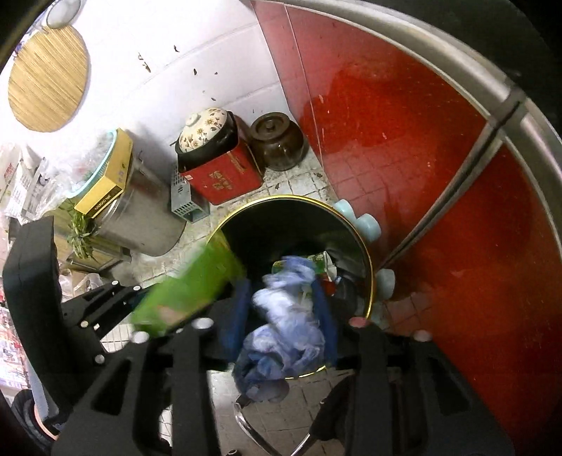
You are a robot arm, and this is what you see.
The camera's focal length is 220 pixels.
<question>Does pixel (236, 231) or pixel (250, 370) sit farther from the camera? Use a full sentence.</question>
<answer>Between pixel (236, 231) and pixel (250, 370), the one lying at greater depth is pixel (236, 231).</answer>
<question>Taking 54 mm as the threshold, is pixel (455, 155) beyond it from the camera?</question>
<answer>yes</answer>
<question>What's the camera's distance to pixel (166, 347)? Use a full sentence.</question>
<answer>Pixel (166, 347) appears at a camera distance of 63 mm.</answer>
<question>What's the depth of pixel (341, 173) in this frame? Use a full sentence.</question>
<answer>Looking through the camera, pixel (341, 173) is about 493 mm away.</answer>
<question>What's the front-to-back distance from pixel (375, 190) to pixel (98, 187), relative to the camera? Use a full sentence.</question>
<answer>Relative to the camera, pixel (98, 187) is deeper than pixel (375, 190) by 202 mm.</answer>
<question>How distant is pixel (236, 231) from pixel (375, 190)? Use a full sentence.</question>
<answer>Pixel (375, 190) and pixel (236, 231) are 229 mm apart.</answer>
